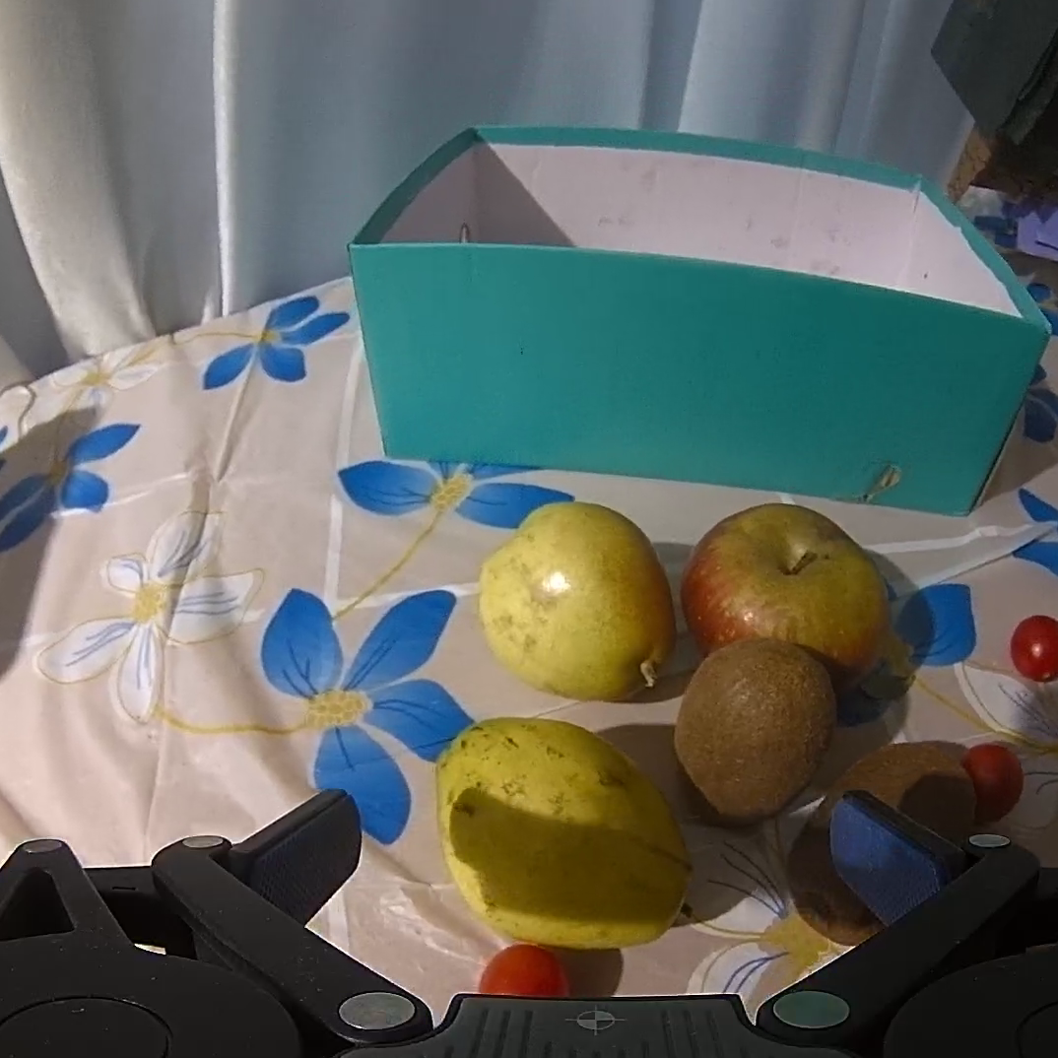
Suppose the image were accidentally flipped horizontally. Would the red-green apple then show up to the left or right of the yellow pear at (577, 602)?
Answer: left
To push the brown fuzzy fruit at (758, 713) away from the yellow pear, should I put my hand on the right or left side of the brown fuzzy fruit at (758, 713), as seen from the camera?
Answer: left
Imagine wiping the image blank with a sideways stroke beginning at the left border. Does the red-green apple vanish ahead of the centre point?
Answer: no
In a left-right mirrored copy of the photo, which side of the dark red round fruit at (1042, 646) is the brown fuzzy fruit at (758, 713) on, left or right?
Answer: right
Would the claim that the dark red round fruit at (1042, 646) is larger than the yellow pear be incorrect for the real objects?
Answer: yes
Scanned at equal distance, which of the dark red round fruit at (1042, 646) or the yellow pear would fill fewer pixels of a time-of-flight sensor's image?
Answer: the dark red round fruit
